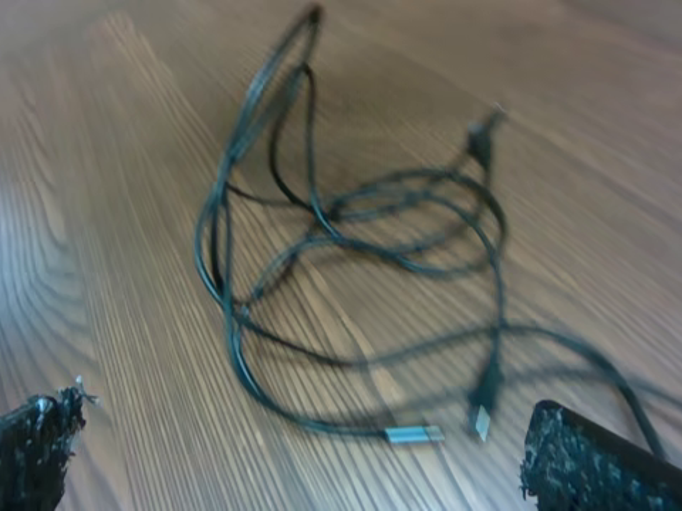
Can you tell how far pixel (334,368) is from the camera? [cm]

In this image, the depth of pixel (334,368) is roughly 28.3 cm.

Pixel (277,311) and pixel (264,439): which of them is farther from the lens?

Of pixel (277,311) and pixel (264,439), the more remote from the camera is pixel (277,311).

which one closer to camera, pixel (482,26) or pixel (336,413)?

Between pixel (482,26) and pixel (336,413), the one closer to the camera is pixel (336,413).

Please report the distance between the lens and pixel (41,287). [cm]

Pixel (41,287) lies at roughly 36.1 cm from the camera.

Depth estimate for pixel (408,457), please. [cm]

The range from the camera to pixel (408,457) is 24.7 cm.

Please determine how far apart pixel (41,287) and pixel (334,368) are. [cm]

The vector from pixel (41,287) to pixel (334,368) has a length of 25.9 cm.

